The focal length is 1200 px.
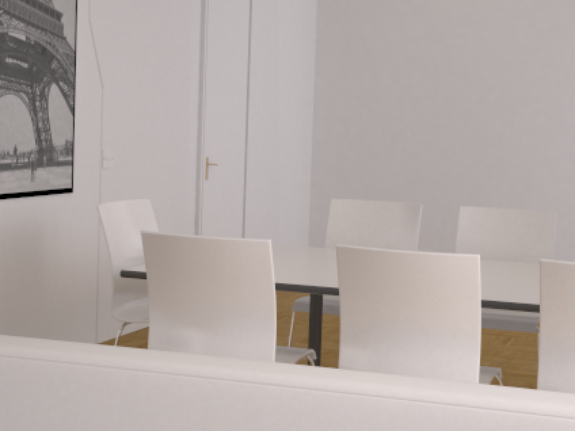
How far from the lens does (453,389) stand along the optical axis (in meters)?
2.16

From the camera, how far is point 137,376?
233cm

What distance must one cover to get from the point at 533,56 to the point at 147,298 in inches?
218

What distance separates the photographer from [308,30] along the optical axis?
410 inches

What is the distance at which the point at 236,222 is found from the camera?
910cm

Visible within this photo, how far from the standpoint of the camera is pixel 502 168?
10.1 m

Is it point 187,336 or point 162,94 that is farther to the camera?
point 162,94

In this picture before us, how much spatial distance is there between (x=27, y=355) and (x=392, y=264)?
5.37 feet

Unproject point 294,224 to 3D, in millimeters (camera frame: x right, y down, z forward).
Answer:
(67, 75, 10398)

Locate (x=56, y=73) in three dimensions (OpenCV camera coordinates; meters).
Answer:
(-1.19, -0.73, 6.27)

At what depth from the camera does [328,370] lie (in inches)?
90.3

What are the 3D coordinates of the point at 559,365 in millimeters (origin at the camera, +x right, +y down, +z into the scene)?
(853, 470, 3742)

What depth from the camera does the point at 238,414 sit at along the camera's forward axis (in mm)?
2243

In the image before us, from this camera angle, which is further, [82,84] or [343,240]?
[82,84]

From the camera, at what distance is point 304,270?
15.8ft

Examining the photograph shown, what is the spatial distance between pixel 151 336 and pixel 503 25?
655 cm

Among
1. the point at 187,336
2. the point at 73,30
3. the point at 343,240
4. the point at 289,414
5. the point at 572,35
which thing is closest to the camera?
the point at 289,414

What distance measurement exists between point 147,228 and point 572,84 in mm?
5468

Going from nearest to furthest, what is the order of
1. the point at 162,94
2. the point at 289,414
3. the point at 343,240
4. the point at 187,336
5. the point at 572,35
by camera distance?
1. the point at 289,414
2. the point at 187,336
3. the point at 343,240
4. the point at 162,94
5. the point at 572,35

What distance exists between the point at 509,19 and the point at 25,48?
17.0ft

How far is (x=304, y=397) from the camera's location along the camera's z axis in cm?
221

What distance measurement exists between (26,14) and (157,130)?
1.62 meters

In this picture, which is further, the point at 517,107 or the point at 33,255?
the point at 517,107
